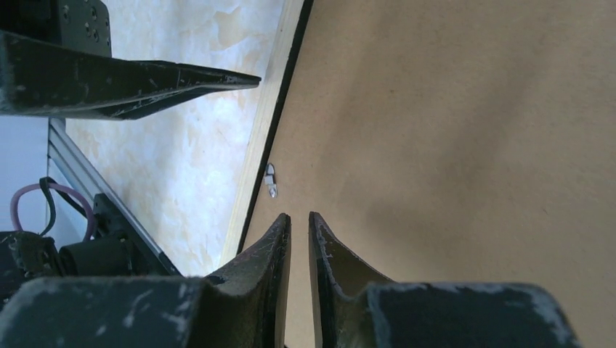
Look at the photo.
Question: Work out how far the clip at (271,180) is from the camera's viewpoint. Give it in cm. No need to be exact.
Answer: around 22 centimeters

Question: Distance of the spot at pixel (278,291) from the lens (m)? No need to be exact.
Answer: around 0.08 meters

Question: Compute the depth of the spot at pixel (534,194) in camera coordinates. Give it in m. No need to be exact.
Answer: around 0.13 meters

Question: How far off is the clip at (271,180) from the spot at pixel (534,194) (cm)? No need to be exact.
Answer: around 15 centimeters

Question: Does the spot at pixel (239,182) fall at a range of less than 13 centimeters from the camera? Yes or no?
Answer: no

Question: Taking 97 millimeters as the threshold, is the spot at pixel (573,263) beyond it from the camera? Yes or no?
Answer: yes

